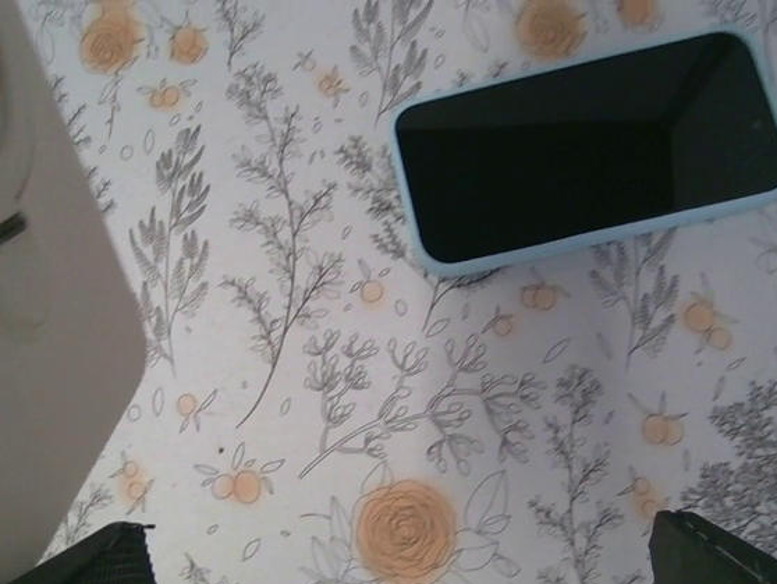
Prompt: I want a half-size crop that includes the phone. Which half do I discard, right or left?
A. left
B. right
Response: A

Prompt: If the phone were moved to the opposite side of the gripper, would it then be to the left of the gripper from the camera's view?
A. no
B. yes
Response: B

